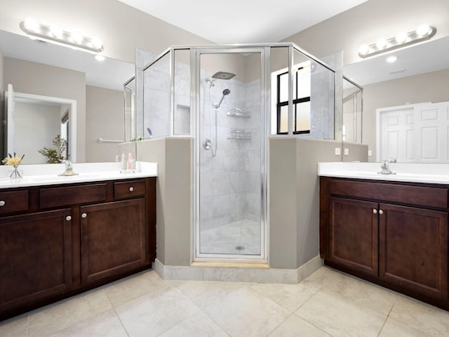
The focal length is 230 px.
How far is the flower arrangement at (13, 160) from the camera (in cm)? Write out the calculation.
Opposite edges: (2, 159), (23, 159)
Actual size ≈ 15.8 cm
Size in pixels = 23 - 2 = 21 px
Distance = focal length × actual size / size in pixels = 230 × 15.8 / 21 = 173.0 cm
